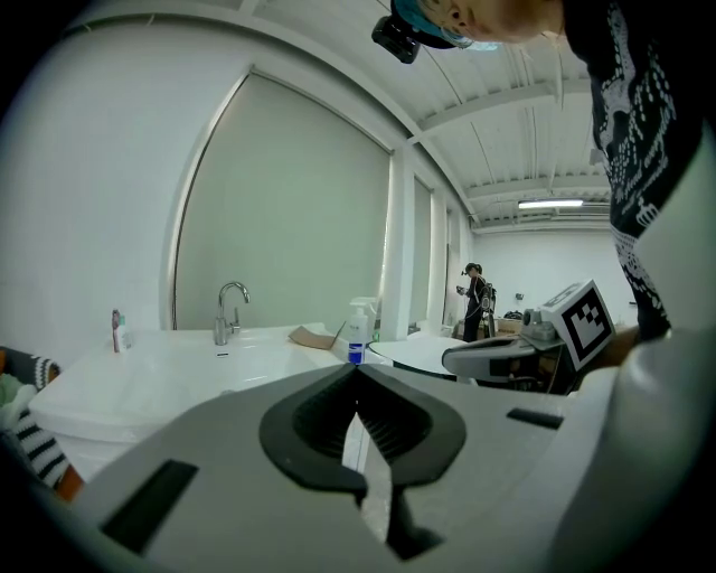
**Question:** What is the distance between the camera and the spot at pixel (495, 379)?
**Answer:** About 0.12 metres.

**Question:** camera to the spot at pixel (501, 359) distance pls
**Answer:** About 0.12 metres.

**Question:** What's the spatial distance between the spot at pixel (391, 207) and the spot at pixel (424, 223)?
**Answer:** About 0.91 metres.

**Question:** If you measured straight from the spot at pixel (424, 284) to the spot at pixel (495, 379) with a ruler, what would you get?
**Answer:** About 2.38 metres.

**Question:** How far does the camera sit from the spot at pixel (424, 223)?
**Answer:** About 2.29 metres.

